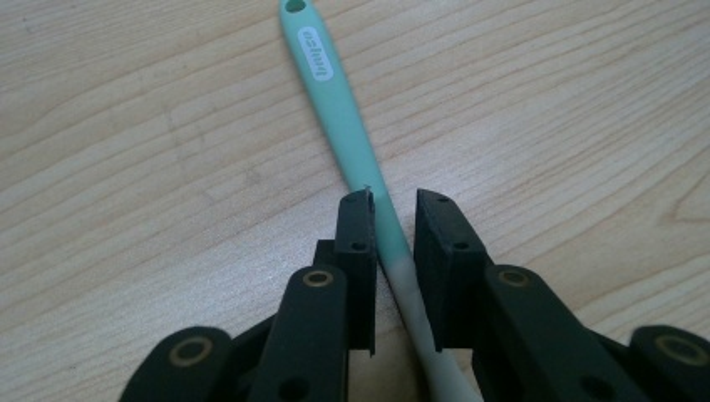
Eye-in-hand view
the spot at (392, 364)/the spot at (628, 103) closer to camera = the spot at (392, 364)
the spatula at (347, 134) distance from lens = 4.6 inches
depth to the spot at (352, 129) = 4.6 inches
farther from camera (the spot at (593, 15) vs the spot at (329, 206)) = the spot at (593, 15)
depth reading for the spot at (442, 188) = 4.7 inches
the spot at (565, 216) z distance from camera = 4.5 inches
